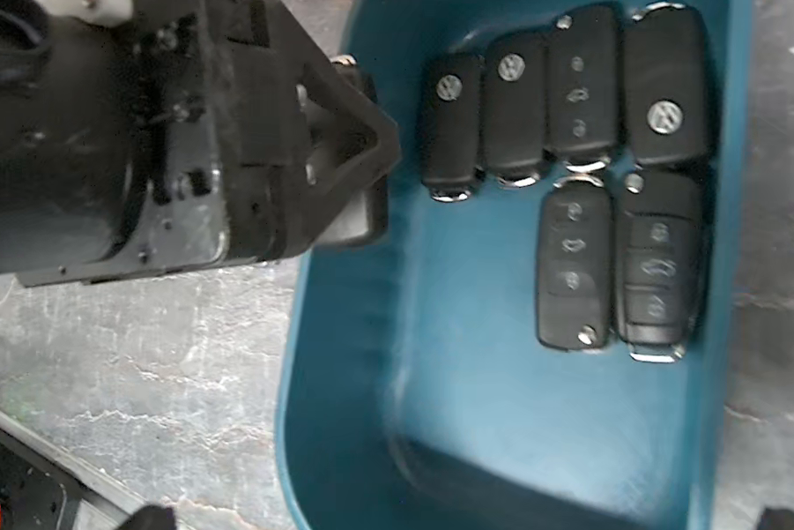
Prompt: Edge to edge, how wide is the black flip key at (666,96)? Use cm.
Response: 3.2

Prompt: How wide does the black VW-badged car key at (584,103) measure? Use cm.
Response: 3.0

Prompt: Can you tell how far the black VW-badged car key at (584,103) is from the camera? Use cm.
Response: 25.7

Prompt: The length of the black flip key at (666,96) is what? Use cm.
Response: 6.6

Prompt: depth from camera for the black flip key at (666,96)
Use cm.
Response: 24.1

